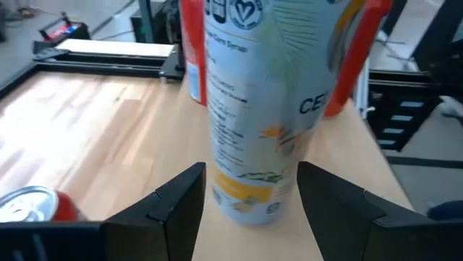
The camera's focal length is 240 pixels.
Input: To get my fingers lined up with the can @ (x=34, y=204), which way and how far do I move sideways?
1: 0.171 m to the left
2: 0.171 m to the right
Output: 1
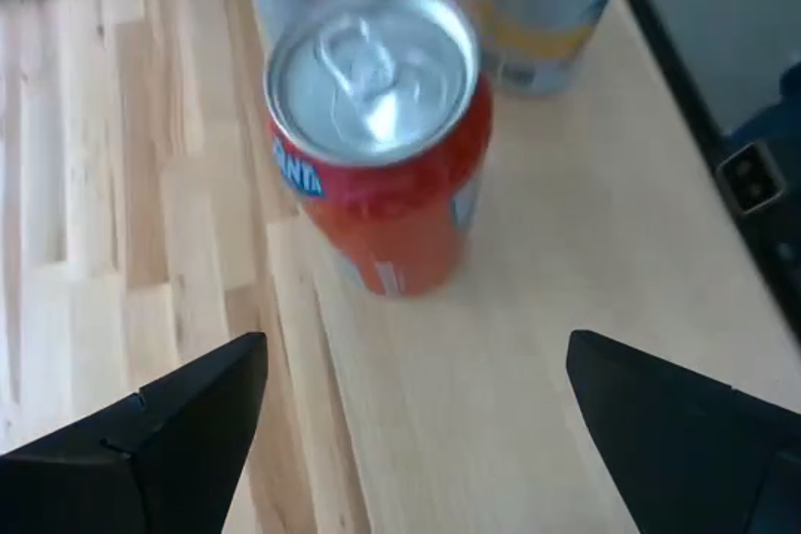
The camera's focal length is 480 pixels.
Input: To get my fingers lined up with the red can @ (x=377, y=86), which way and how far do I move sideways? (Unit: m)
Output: 0.010 m to the left
